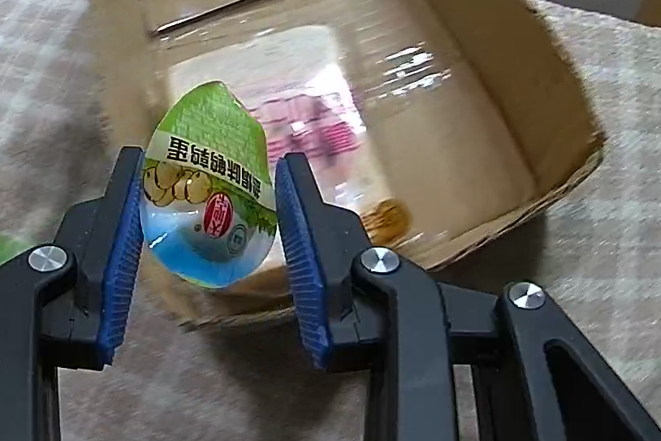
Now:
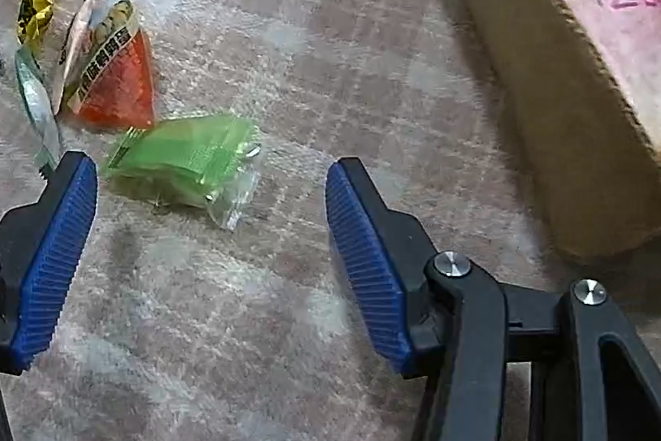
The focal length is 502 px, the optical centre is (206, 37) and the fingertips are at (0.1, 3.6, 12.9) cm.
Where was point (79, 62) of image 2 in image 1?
out of view
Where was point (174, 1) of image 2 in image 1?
out of view
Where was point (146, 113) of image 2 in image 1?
out of view
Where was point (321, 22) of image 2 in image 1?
[76, 172]
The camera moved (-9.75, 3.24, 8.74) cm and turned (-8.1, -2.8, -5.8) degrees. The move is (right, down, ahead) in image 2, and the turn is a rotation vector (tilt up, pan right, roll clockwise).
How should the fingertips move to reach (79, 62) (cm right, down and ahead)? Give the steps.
Same point in image 1: out of view, so can't triangulate
Depth by eye: about 15.8 cm
Right of the camera = (x - centre x) * depth / focal length = (79 - 206) * 15.8 / 502 = -4.0 cm
Down from the camera = (y - centre y) * depth / focal length = (62 - 37) * 15.8 / 502 = 0.8 cm
Offset = (right, down, depth) - fingertips = (-4.0, 0.8, 15.8) - (0.1, 3.6, 12.9) = (-4.1, -2.8, 2.9) cm
If I closed now, would that point be between the fingertips? no
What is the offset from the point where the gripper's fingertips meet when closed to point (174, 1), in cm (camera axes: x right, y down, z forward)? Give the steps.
Same point in image 1: out of view, so can't triangulate
Depth by eye: about 18.2 cm
Right of the camera = (x - centre x) * depth / focal length = (174 - 206) * 18.2 / 502 = -1.2 cm
Down from the camera = (y - centre y) * depth / focal length = (1 - 37) * 18.2 / 502 = -1.3 cm
Offset = (right, down, depth) - fingertips = (-1.2, -1.3, 18.2) - (0.1, 3.6, 12.9) = (-1.3, -4.9, 5.3) cm
If I closed now, would that point be between the fingertips? no
